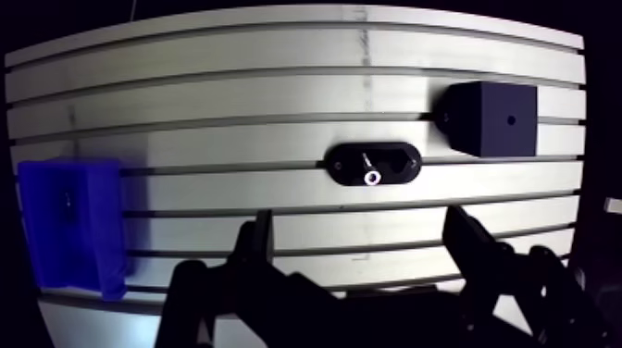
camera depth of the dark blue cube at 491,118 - 30.4 centimeters
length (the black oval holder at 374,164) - 11.4 centimeters
